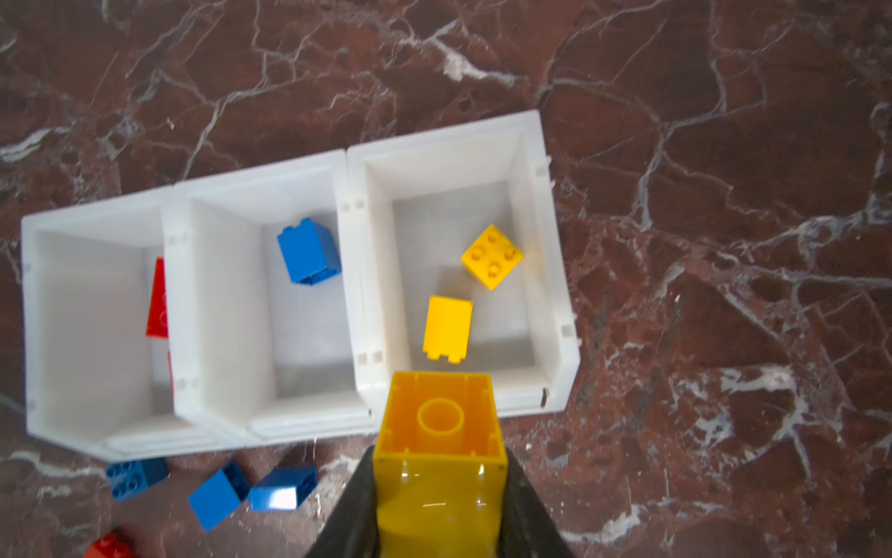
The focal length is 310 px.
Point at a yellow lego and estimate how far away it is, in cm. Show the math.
Position in the image: (441, 460)
Edges: (373, 464), (507, 464)
Size in pixels = 507 − 373 = 134 px
Actual size ≈ 3.2 cm
Distance from the camera = focal length × actual size / size in pixels = 310 × 3.2 / 134 = 7.4 cm
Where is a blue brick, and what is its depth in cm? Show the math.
Position in the image: (221, 494)
Edges: (207, 480), (232, 512)
Size in pixels = √((232 − 207)² + (512 − 480)²) = 41 px
Actual size ≈ 3.3 cm
Distance from the camera = focal length × actual size / size in pixels = 310 × 3.3 / 41 = 25.0 cm
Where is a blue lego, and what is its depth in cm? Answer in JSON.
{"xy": [286, 487], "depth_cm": 24.0}
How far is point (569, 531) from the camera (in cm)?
24.4
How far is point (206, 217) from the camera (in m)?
0.22
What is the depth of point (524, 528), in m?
0.06
